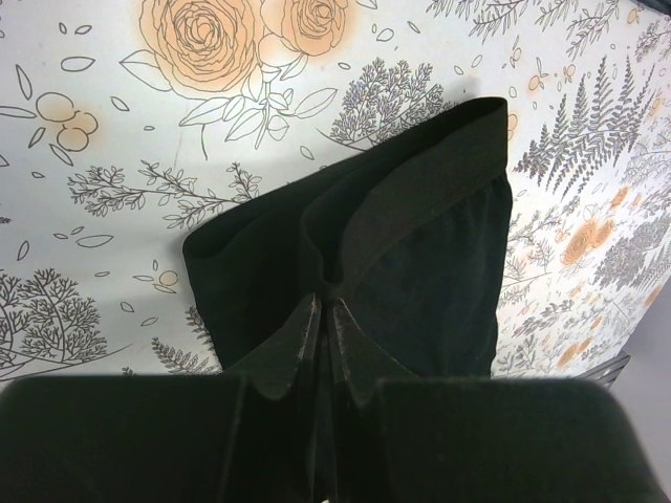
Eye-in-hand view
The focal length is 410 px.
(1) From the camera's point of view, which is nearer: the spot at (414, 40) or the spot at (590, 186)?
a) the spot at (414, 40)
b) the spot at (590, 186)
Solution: a
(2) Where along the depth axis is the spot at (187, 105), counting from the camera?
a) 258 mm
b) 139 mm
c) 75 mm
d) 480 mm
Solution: b
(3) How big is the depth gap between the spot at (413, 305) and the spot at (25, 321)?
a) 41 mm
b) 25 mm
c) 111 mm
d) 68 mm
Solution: c
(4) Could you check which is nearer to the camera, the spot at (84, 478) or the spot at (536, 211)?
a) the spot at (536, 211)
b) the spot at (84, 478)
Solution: b
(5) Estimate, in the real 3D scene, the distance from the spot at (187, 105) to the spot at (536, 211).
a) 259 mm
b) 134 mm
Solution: a
